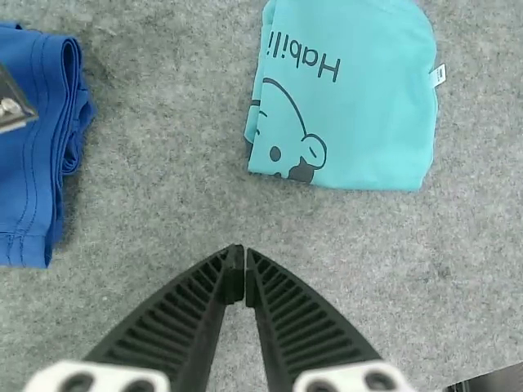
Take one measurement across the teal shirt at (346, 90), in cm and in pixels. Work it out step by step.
True span: about 15.0 cm
Endpoints: (255, 76), (437, 104)
Span in pixels = sqrt((437 - 255)^2 + (104 - 76)^2) = 184 px
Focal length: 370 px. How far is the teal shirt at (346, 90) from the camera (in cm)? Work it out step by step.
Depth = focal length * true span / span in pixels = 370 * 15.0 / 184 = 30.2 cm
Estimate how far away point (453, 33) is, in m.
0.34
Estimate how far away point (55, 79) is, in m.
0.22
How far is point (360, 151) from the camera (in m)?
0.29
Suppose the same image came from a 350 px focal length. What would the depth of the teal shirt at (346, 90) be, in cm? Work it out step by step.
Depth = focal length * true span / span in pixels = 350 * 15.0 / 184 = 28.5 cm
